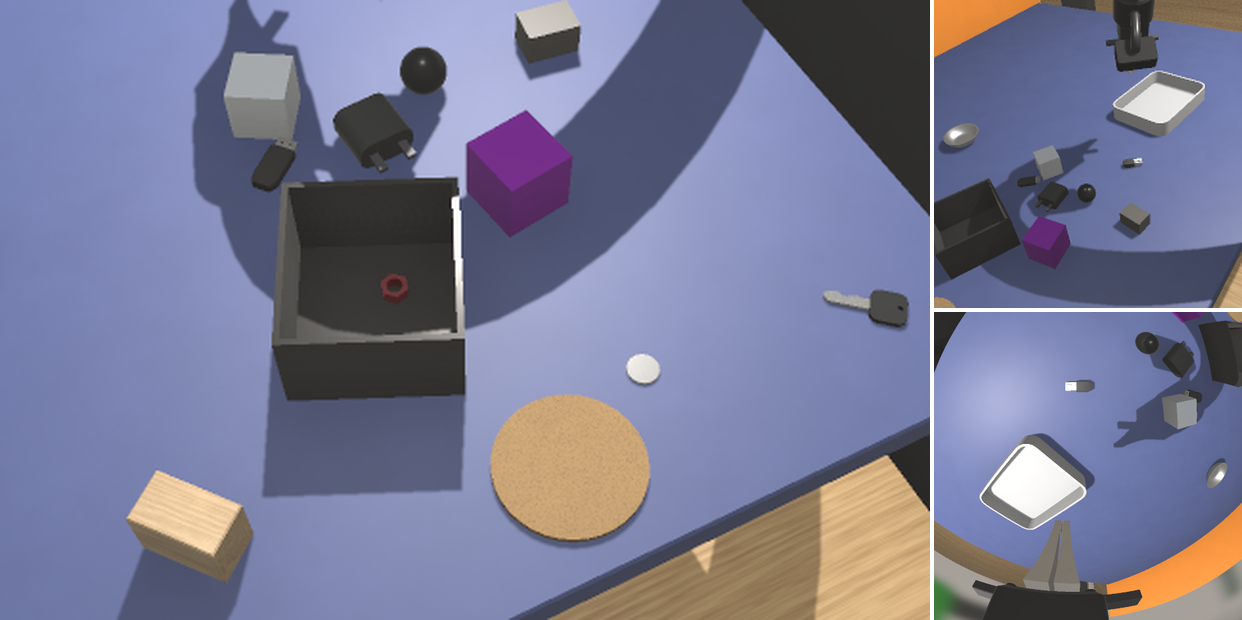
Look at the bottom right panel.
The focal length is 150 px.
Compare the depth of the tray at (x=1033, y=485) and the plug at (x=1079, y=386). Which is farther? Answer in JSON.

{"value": "tray"}

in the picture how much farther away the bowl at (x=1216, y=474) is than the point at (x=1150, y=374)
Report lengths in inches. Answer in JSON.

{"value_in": 5.2}

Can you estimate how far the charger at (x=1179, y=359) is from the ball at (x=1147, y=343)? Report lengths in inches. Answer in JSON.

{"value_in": 2.3}

